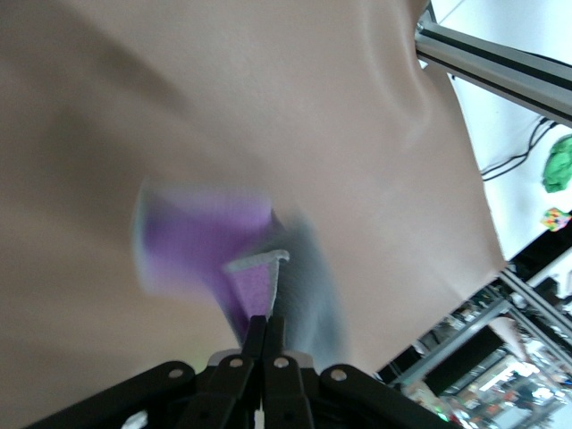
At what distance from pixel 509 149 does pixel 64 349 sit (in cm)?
106.8

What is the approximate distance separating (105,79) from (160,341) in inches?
20.77

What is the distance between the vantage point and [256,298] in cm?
18.2

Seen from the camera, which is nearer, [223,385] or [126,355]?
[223,385]

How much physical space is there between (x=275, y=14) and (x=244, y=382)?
43.5cm

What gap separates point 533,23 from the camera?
0.63 metres

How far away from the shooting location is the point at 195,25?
0.39m

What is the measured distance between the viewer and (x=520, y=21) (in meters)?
0.61

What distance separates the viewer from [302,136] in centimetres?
55.3

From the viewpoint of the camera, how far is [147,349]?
2.321 feet

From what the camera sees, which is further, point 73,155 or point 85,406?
point 73,155

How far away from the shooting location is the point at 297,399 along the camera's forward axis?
94 millimetres

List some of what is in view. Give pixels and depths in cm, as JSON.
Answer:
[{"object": "towel", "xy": [206, 246], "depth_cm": 26.2}]

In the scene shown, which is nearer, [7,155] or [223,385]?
[223,385]

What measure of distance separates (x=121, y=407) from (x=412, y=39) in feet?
1.90

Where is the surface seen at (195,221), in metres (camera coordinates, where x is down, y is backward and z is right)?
(0.002, -0.289, -0.078)

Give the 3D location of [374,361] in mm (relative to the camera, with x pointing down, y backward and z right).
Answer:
(594, -1431, 357)

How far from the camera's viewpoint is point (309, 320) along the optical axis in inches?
8.08
